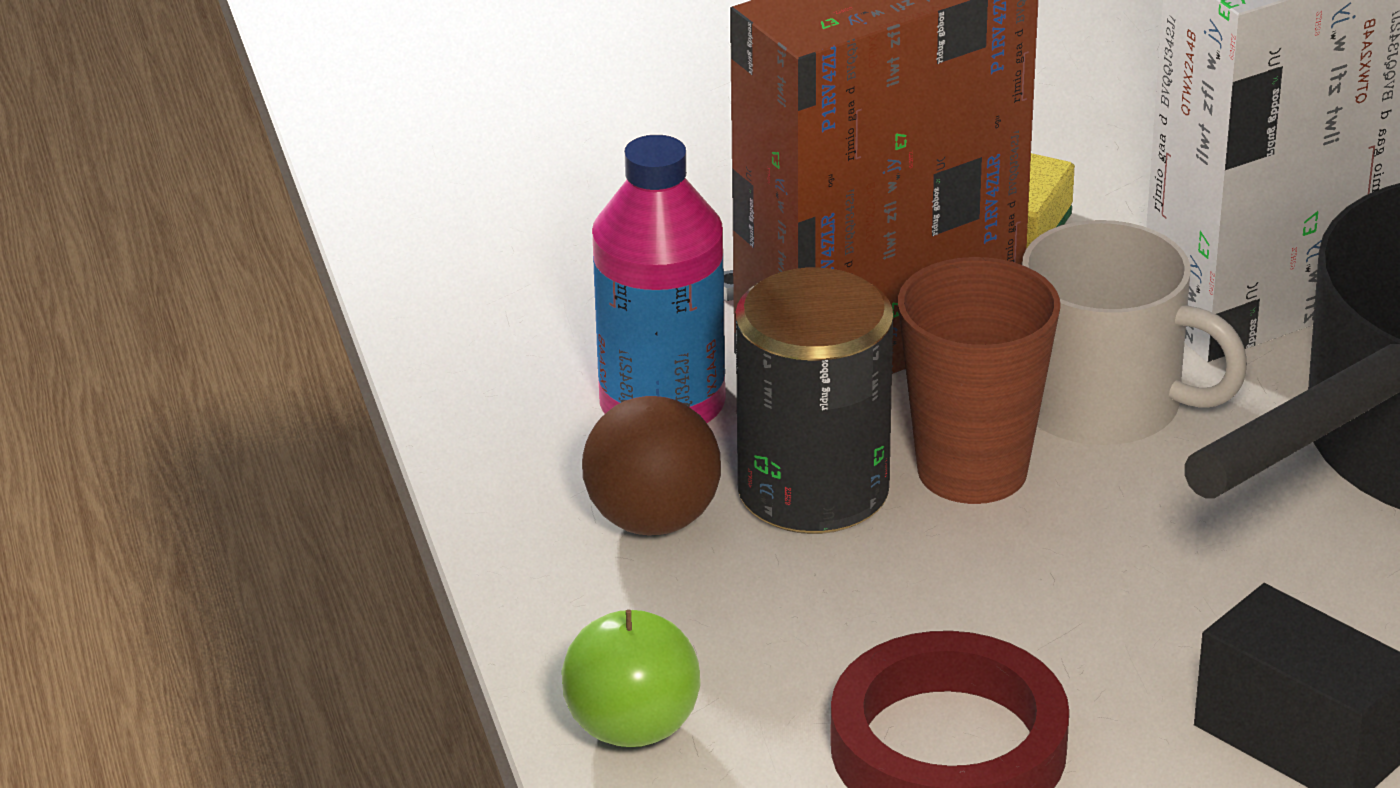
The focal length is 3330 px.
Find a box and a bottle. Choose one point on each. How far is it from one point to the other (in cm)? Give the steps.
Box: pixel (879, 137), depth ≈ 161.9 cm
Bottle: pixel (659, 285), depth ≈ 161.7 cm
Offset across the image ≈ 12.9 cm
Depth offset = 161.9 - 161.7 = 0.2 cm
Distance = √(offset across the image² + depth offset²) = √(12.9² + 0.2²) = 12.9 cm
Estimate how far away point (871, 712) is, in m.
1.489
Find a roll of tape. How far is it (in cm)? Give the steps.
Location: (948, 672)
Edge pixels: (831, 709), (1068, 709)
Size in pixels = 1068 - 831 = 237 px
Physical size ≈ 10.4 cm
Depth = focal length · physical size / size in pixels = 3330 · 10.4 / 237 = 146.1 cm
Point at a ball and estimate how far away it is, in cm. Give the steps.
Location: (651, 465)
Edge pixels: (582, 465), (720, 465)
Size in pixels = 720 - 582 = 138 px
Physical size ≈ 6.5 cm
Depth = focal length · physical size / size in pixels = 3330 · 6.5 / 138 = 156.8 cm
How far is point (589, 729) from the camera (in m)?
1.464
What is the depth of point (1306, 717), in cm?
143.2
